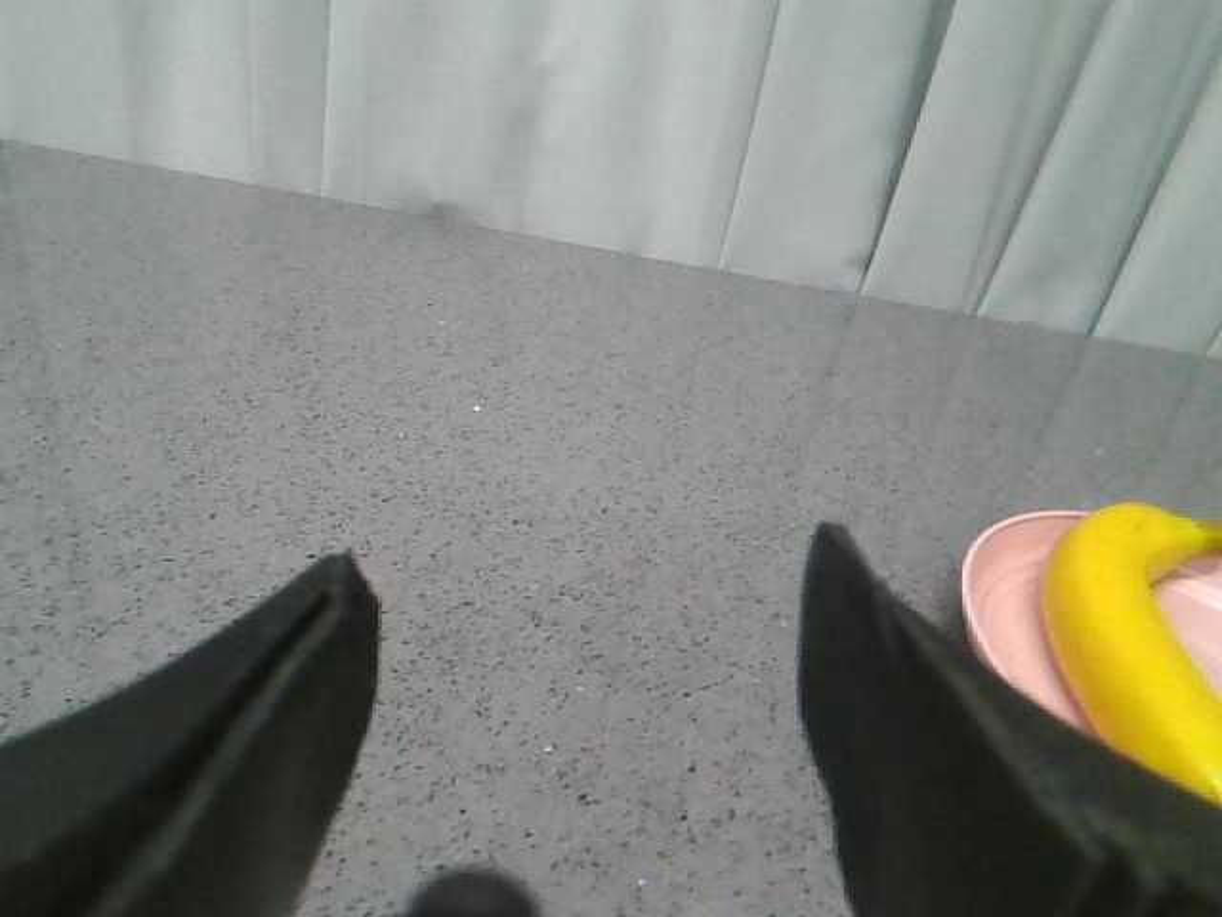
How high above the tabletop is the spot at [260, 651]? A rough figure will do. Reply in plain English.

Its height is 192 mm.

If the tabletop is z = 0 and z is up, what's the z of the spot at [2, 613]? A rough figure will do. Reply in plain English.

Its height is 0 mm.

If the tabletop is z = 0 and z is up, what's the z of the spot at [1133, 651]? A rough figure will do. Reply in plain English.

Its height is 41 mm.

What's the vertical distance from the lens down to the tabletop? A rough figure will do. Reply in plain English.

The camera is at 261 mm.

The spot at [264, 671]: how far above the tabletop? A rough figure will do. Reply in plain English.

It's 192 mm up.

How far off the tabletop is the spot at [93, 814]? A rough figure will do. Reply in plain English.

Its height is 200 mm.

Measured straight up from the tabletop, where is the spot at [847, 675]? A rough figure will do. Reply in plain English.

It's 187 mm up.

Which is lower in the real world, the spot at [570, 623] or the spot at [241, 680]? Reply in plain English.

The spot at [570, 623] is lower.

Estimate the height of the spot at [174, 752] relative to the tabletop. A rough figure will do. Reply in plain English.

Its height is 197 mm.

